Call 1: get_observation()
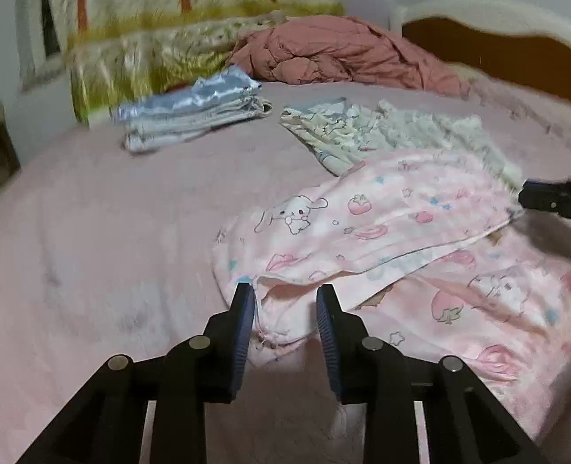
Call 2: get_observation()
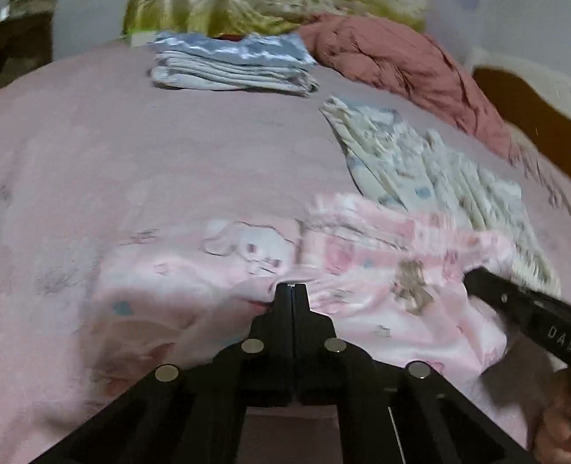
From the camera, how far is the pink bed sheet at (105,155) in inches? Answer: 8.0
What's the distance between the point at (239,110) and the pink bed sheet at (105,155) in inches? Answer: 8.1
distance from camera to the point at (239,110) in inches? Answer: 13.9
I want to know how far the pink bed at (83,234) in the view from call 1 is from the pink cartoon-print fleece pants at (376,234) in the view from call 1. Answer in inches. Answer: 11.8
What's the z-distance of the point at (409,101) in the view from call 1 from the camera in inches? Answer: 26.1
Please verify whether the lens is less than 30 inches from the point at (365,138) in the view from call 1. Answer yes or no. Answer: yes
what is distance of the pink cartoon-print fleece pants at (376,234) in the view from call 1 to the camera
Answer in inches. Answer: 7.1
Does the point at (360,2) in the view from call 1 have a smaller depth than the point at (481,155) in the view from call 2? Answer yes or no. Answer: no
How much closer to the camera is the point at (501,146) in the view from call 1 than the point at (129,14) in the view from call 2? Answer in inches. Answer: 12.6
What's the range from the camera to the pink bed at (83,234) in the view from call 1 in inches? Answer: 9.7
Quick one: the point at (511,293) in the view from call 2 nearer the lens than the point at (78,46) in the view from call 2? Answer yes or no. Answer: yes
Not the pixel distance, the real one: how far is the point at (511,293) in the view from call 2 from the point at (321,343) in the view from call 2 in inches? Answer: 5.8
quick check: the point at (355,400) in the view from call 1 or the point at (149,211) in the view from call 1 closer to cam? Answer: point at (355,400) in the view from call 1
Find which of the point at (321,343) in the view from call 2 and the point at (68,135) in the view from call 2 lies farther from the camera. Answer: point at (68,135) in the view from call 2
